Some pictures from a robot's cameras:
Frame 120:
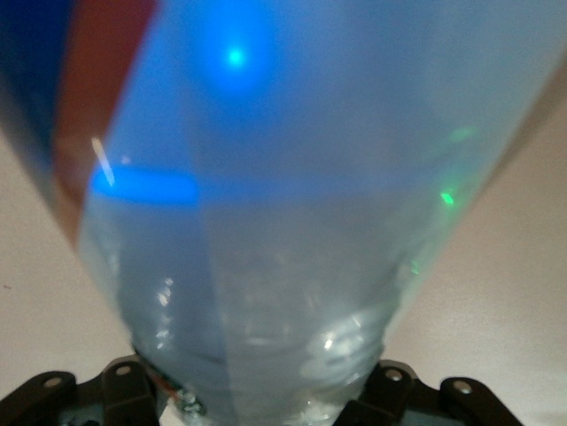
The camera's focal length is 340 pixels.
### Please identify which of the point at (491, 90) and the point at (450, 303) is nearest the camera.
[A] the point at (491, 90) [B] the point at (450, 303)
[A] the point at (491, 90)

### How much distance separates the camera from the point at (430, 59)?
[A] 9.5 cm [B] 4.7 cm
[A] 9.5 cm

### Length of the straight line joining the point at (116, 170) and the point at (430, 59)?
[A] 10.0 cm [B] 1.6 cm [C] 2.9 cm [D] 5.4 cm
[A] 10.0 cm

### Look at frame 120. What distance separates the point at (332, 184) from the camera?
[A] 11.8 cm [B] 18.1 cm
[A] 11.8 cm

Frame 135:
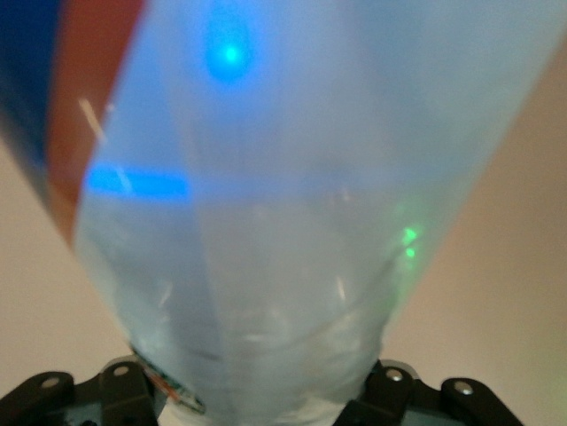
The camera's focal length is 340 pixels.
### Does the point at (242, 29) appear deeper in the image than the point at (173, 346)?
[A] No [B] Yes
[B] Yes

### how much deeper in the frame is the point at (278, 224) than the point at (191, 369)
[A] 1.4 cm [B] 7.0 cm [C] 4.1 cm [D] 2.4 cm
[B] 7.0 cm

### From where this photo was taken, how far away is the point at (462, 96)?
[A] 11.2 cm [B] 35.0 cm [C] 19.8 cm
[C] 19.8 cm

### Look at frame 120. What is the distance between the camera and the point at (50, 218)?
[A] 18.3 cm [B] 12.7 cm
[B] 12.7 cm

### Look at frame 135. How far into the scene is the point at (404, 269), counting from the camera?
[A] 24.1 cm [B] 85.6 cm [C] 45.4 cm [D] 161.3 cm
[A] 24.1 cm

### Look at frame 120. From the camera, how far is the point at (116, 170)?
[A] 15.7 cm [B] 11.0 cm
[B] 11.0 cm

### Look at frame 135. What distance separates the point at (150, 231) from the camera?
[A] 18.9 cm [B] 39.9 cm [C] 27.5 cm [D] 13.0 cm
[A] 18.9 cm

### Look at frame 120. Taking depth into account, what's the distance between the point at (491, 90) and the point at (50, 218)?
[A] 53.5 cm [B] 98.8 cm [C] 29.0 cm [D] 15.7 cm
[D] 15.7 cm

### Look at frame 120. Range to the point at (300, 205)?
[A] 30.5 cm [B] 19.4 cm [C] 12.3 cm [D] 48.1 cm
[C] 12.3 cm

